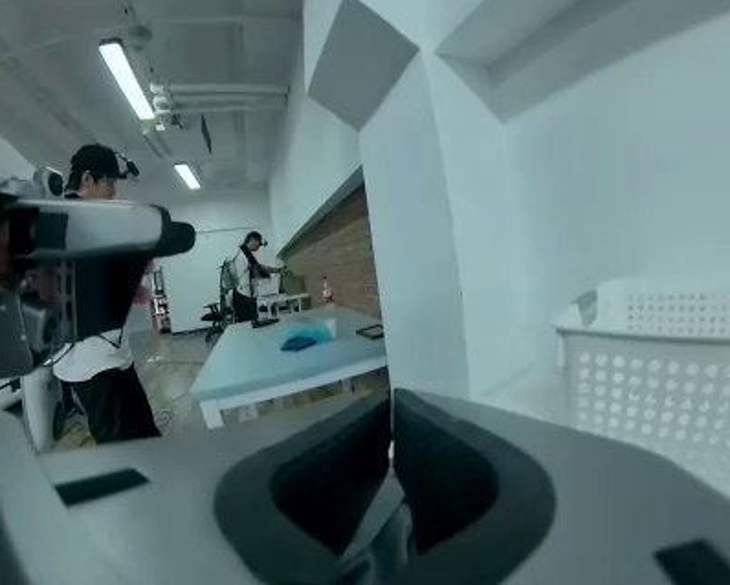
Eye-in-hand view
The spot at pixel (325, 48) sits 53.3cm from the camera.
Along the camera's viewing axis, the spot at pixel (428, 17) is 40.7cm out.
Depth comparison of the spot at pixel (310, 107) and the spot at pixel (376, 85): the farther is the spot at pixel (310, 107).
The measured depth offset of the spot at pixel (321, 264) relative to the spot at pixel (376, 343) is 129.5cm.
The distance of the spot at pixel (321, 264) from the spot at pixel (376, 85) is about 180.2cm.
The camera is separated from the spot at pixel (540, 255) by 49.8cm.
